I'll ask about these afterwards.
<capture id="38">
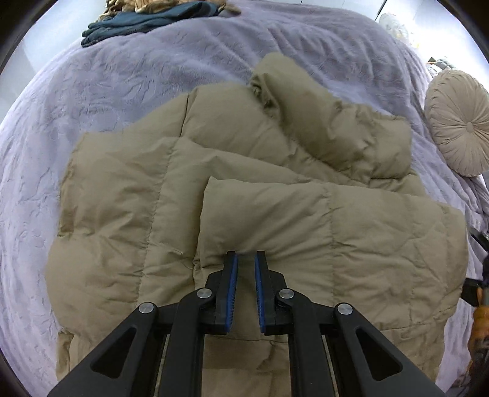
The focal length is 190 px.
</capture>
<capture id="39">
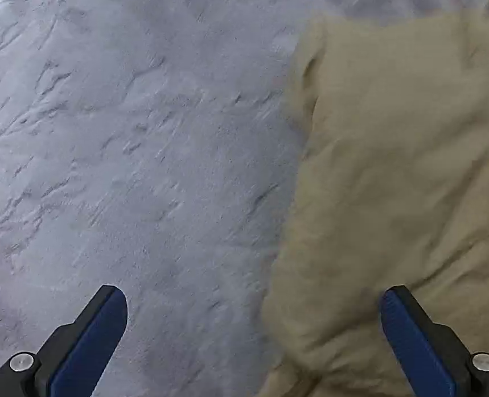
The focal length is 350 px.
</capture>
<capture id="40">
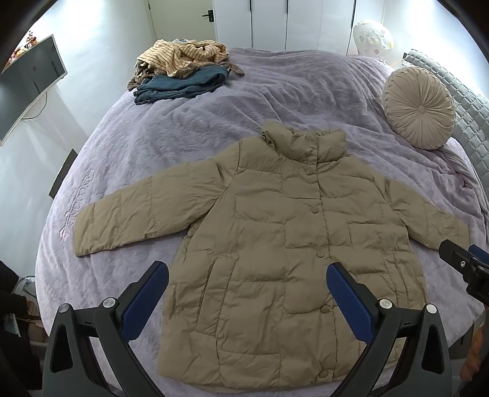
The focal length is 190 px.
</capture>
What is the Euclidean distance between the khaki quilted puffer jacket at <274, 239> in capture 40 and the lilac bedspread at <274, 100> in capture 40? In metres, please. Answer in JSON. {"value_m": 0.541}
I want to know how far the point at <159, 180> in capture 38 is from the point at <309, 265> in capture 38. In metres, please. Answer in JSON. {"value_m": 0.115}
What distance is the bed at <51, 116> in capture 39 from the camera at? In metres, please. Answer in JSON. {"value_m": 0.203}
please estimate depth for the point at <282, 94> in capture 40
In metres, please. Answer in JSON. {"value_m": 0.621}
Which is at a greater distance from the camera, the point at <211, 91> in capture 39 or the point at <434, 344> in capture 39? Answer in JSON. {"value": "point at <211, 91> in capture 39"}
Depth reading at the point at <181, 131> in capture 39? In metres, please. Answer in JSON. {"value_m": 0.211}
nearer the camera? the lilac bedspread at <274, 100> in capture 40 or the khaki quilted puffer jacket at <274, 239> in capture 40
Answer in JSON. {"value": "khaki quilted puffer jacket"}
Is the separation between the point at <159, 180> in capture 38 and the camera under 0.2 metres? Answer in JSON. {"value": true}
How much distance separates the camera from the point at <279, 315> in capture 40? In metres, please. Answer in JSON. {"value_m": 0.259}
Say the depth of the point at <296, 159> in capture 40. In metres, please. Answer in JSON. {"value_m": 0.451}
